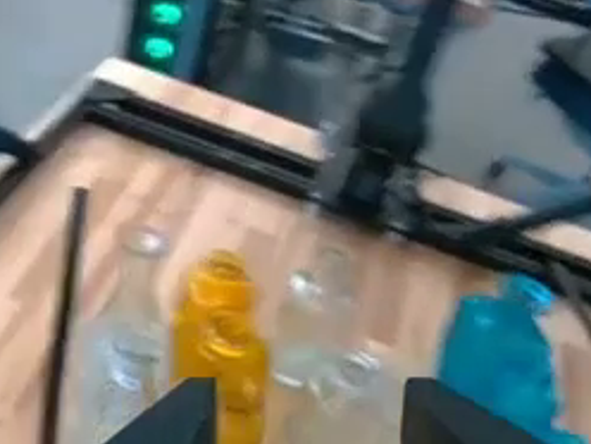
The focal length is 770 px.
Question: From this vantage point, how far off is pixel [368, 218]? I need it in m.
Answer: I'd estimate 0.98 metres.

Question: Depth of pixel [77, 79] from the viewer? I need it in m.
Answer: 2.79 metres or so.

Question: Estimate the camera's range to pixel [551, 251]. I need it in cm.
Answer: Around 104 centimetres.

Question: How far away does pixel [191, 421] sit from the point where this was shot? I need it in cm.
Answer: It's about 9 centimetres away.

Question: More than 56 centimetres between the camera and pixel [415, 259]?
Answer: yes

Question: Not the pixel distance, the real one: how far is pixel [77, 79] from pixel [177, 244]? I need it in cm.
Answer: I get 211 centimetres.

